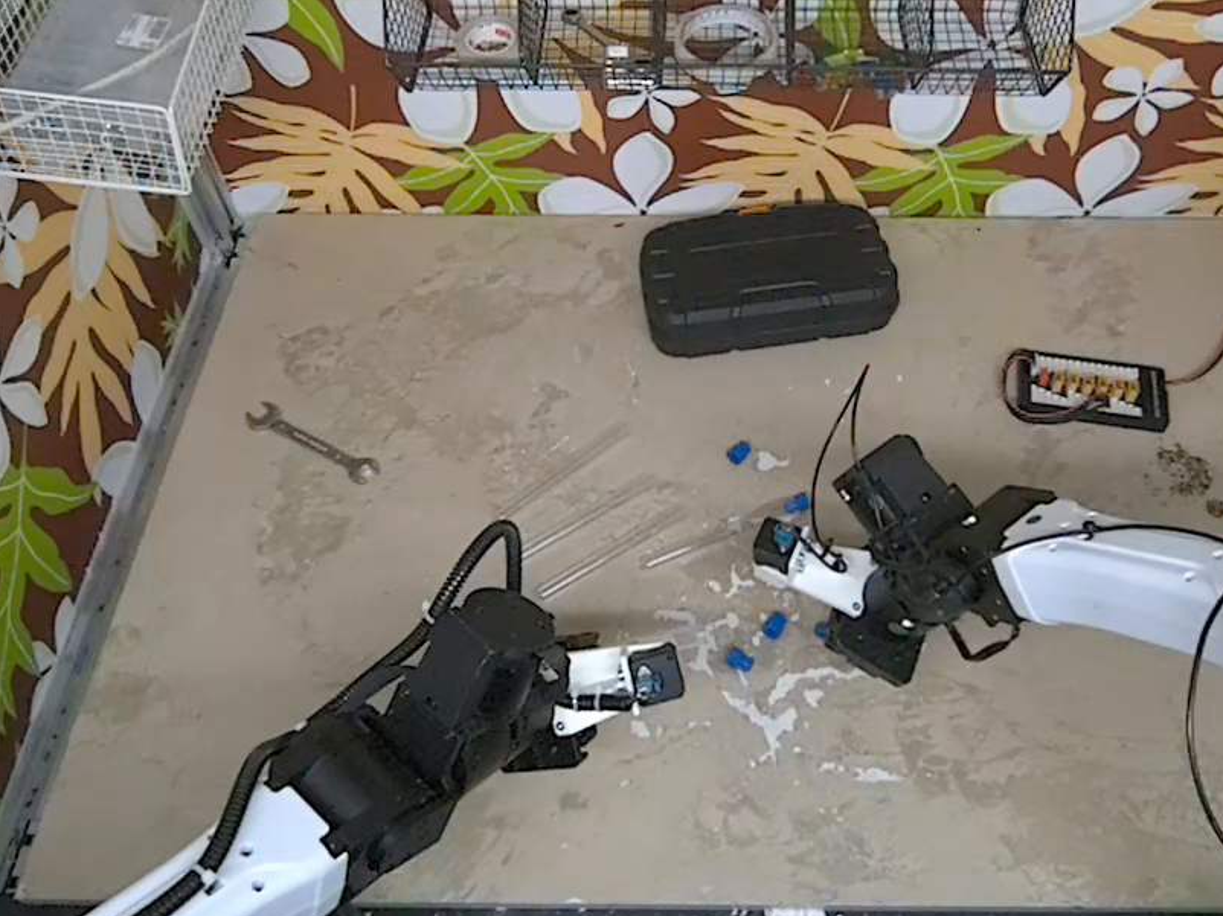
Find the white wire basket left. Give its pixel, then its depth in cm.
(93, 29), 87.0 cm
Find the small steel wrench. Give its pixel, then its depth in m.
(269, 416), 1.076 m
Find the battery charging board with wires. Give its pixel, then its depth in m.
(1042, 383), 1.079 m
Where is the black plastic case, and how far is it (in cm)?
(749, 276), 110.2 cm
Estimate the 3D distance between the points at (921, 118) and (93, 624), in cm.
92.7
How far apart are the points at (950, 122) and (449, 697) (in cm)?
80.7
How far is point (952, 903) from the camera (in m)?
0.801
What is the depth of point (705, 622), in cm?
94.4
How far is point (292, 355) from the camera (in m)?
1.121
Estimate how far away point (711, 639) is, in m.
0.934
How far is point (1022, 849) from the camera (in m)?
0.831
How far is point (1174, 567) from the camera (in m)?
0.565
